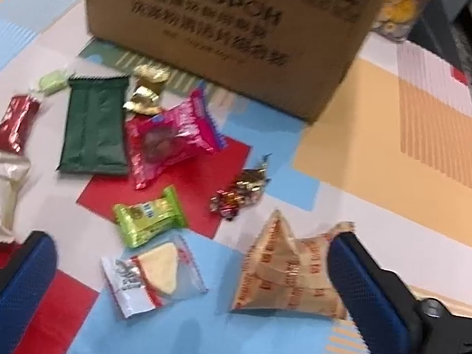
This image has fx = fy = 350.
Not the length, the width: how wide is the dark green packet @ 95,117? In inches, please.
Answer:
1.8
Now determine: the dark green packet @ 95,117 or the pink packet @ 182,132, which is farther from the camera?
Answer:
dark green packet
